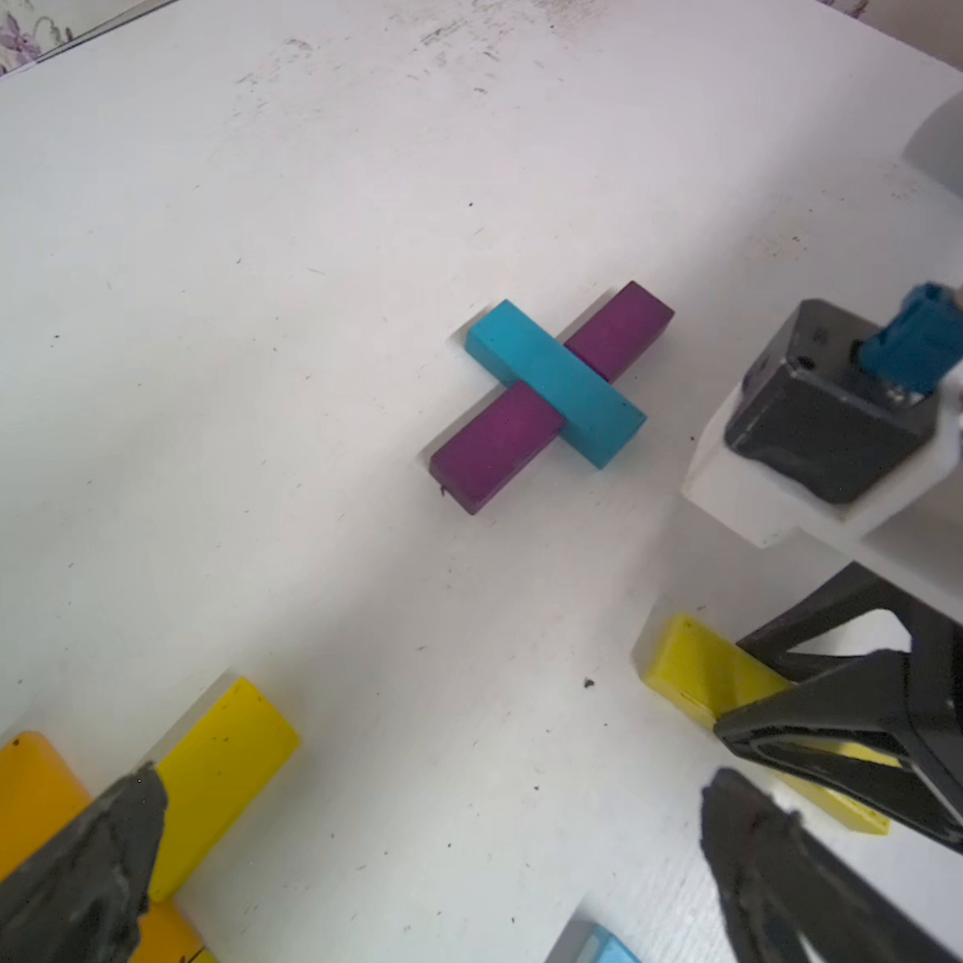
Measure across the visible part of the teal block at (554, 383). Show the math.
True size ≈ 8.9 cm
Opposite edges: (481, 320), (624, 444)
Apparent size = √((624 - 481)² + (444 - 320)²) = 189 px
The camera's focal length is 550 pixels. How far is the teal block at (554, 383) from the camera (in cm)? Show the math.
Depth = focal length · true size / apparent size = 550 · 8.9 / 189 = 25.9 cm
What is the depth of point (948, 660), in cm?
13.4
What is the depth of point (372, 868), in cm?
19.0
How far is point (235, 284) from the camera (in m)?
0.29
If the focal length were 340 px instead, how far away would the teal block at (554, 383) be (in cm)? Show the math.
Depth = focal length · true size / apparent size = 340 · 8.9 / 189 = 16.0 cm
